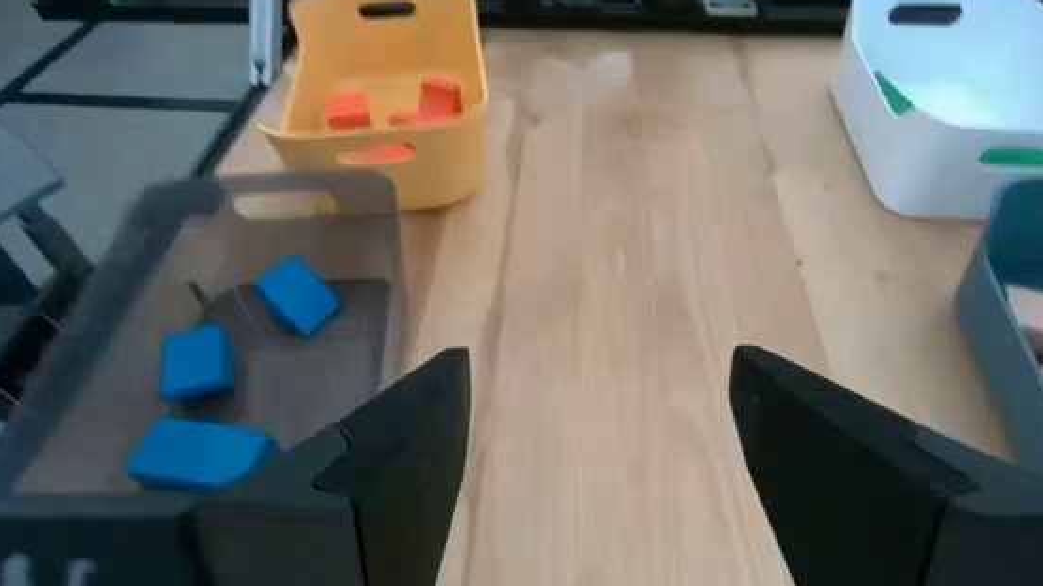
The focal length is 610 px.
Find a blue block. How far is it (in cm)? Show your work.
Location: (216, 373)
Opposite edges: (199, 326), (199, 399)
Size in the image = 399 - 326 = 73 px
True size ≈ 4.0 cm
Distance = focal length × true size / size in the image = 610 × 4.0 / 73 = 33.4 cm
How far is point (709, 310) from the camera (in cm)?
36.1
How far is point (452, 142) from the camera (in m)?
0.373
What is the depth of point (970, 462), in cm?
6.4
